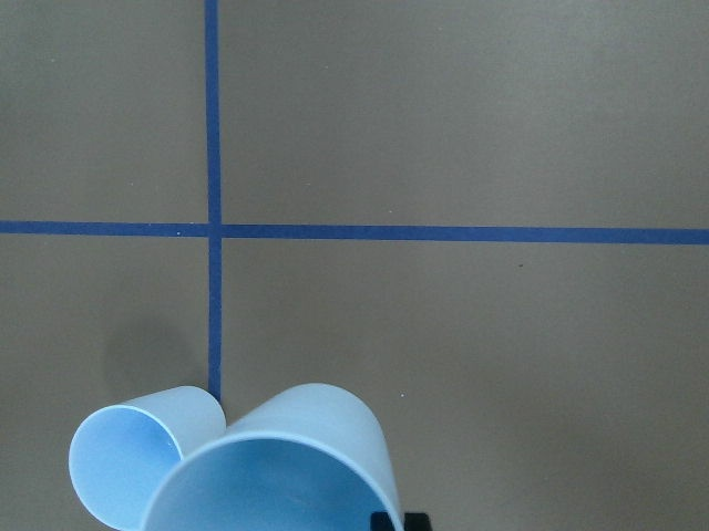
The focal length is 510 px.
Input: Which of these two is further from the camera: the surface at x=205, y=450, the surface at x=612, y=40?
A. the surface at x=205, y=450
B. the surface at x=612, y=40
Output: B
Input: Using depth, how far is the surface at x=205, y=450 from the surface at x=612, y=40?
A. 33.7 cm
B. 64.5 cm
Output: A
Input: Where along the depth axis is the surface at x=388, y=370, counting from the camera?
A. 53.4 cm
B. 79.1 cm
C. 36.0 cm
D. 24.3 cm
Output: C
Input: If you stretched a string from the surface at x=33, y=482 straight to the surface at x=635, y=305, how long would it be?
A. 17.0 cm
B. 10.2 cm
C. 47.4 cm
D. 28.4 cm
Output: C
Input: What's the z-distance of the surface at x=33, y=482 from the camera?
A. 13.7 cm
B. 41.2 cm
C. 23.8 cm
Output: B
Input: The surface at x=635, y=305 is how far from the camera?
A. 17.6 cm
B. 62.5 cm
C. 33.2 cm
D. 9.4 cm
Output: C
Input: What is the distance between the camera and the surface at x=40, y=476?
A. 183.5 cm
B. 86.8 cm
C. 388.0 cm
D. 41.0 cm
Output: D
